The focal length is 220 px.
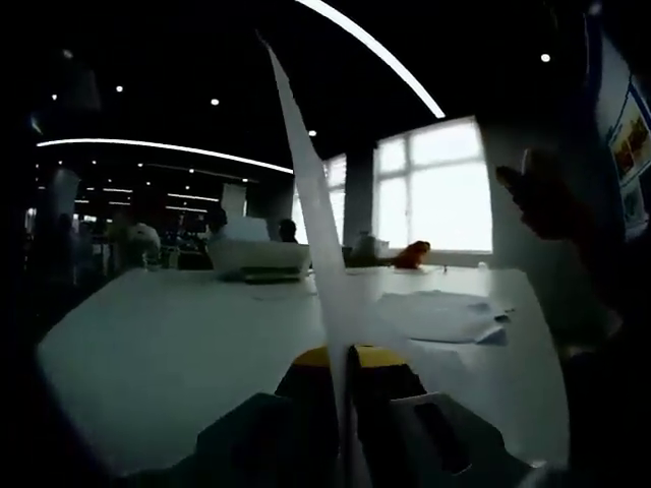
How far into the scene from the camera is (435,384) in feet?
0.528

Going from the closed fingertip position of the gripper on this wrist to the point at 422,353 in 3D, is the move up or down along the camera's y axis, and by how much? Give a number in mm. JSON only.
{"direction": "down", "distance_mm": 89}

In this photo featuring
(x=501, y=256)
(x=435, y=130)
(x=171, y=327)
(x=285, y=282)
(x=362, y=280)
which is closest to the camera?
(x=171, y=327)

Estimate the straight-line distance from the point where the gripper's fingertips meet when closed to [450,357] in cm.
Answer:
18.6

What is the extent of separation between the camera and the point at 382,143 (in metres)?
3.160

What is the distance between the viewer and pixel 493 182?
6.323ft

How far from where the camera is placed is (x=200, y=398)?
0.111m

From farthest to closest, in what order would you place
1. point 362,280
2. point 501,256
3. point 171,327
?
point 501,256 > point 362,280 > point 171,327

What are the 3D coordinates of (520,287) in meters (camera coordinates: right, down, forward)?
(0.693, 0.168, 0.612)

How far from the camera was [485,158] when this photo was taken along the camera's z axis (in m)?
1.980

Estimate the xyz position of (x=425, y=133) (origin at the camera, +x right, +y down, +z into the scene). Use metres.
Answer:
(1.173, -1.569, 2.591)

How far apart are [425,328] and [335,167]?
13.048 ft

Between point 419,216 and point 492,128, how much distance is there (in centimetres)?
156.9

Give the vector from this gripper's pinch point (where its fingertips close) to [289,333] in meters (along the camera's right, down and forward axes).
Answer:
(-0.077, 0.083, 0.167)

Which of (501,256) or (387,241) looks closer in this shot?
(501,256)

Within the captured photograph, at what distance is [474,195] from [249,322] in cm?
256.5

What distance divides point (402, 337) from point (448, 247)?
2.377m

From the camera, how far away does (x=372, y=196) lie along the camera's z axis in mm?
3214

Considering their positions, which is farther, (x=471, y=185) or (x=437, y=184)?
(x=437, y=184)

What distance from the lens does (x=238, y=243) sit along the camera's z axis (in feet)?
2.283

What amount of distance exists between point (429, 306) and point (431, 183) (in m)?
2.467

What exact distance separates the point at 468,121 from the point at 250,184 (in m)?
5.712

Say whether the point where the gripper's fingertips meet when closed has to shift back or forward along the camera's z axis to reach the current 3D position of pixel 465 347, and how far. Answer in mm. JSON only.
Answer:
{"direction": "forward", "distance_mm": 112}

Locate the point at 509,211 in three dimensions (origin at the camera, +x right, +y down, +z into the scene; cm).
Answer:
(180.3, -35.1, 179.4)

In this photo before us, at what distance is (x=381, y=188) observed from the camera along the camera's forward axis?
315.6 cm

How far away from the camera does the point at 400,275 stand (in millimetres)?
1186

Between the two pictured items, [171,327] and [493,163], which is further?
[493,163]
